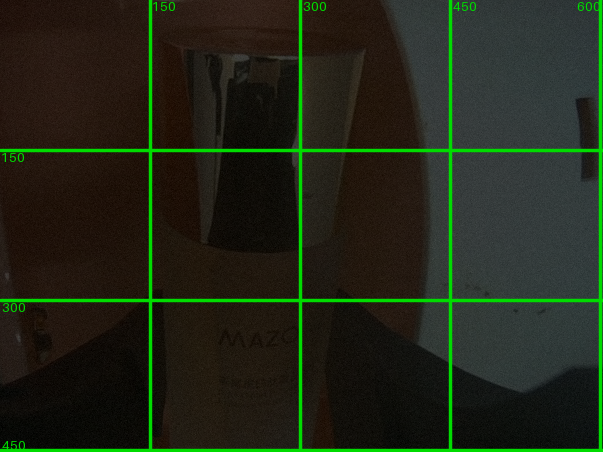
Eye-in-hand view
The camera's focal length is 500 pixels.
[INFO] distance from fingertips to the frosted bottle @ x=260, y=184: 6 cm
